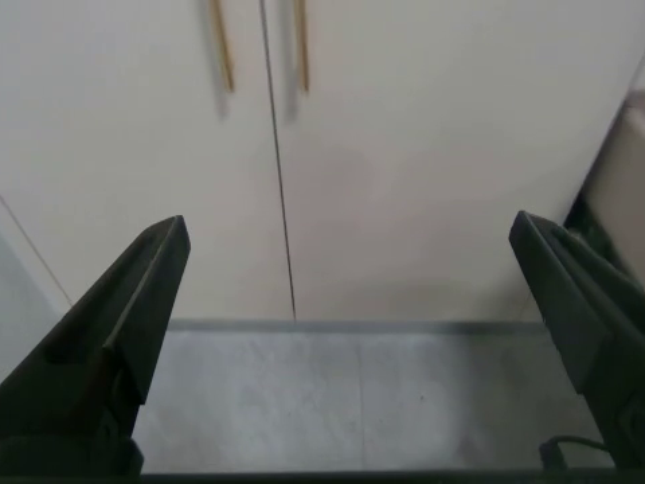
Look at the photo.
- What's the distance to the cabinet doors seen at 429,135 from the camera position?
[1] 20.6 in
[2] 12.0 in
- [1] 20.6 in
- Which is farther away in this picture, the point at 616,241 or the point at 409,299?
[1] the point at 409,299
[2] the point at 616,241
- [1] the point at 409,299
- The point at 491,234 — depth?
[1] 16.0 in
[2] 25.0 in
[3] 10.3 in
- [2] 25.0 in
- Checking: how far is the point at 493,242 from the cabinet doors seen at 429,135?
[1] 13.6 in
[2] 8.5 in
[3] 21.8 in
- [2] 8.5 in
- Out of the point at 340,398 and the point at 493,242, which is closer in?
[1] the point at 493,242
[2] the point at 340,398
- [1] the point at 493,242
